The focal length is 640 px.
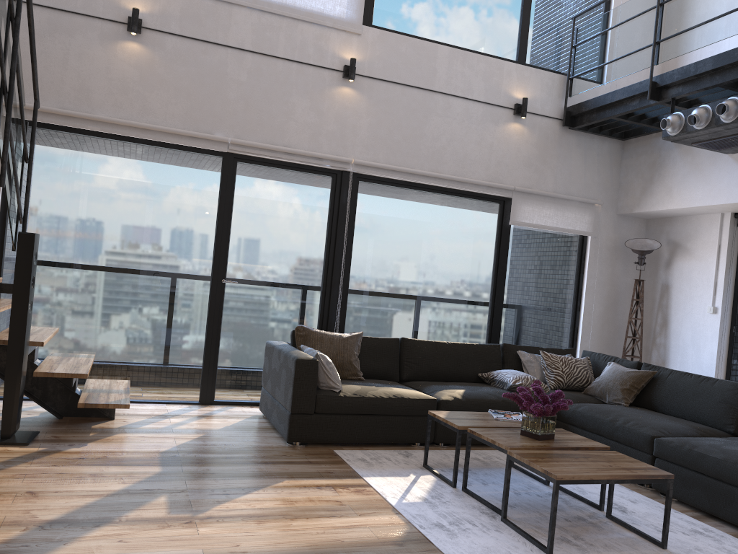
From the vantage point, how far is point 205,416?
4.76 m

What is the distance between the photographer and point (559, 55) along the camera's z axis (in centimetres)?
626

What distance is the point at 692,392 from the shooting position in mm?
4523

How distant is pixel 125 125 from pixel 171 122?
34 centimetres

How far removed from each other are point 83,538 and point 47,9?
387 centimetres

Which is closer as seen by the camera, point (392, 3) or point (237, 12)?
point (237, 12)

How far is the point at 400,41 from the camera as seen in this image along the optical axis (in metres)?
5.60

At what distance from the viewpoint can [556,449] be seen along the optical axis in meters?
3.30

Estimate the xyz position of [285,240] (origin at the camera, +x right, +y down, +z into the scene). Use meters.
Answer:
(-0.71, -0.39, 5.39)

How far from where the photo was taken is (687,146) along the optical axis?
5.73 metres

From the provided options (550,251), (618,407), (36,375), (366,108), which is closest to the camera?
(36,375)

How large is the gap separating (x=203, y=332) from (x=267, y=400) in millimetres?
836

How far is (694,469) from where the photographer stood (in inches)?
143

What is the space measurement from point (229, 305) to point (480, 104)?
115 inches

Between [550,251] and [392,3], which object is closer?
[392,3]

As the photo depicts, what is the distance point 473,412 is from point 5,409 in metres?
2.77

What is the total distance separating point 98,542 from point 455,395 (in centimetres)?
272

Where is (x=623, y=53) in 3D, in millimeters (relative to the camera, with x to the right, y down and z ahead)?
(2199, -2016, 5532)

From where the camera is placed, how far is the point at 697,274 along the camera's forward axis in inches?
235

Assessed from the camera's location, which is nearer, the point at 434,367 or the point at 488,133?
the point at 434,367

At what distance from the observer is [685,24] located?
4911 millimetres

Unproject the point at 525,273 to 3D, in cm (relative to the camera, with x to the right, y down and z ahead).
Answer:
(153, -13, 624)

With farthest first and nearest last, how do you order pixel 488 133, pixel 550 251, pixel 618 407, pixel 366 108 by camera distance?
1. pixel 550 251
2. pixel 488 133
3. pixel 366 108
4. pixel 618 407
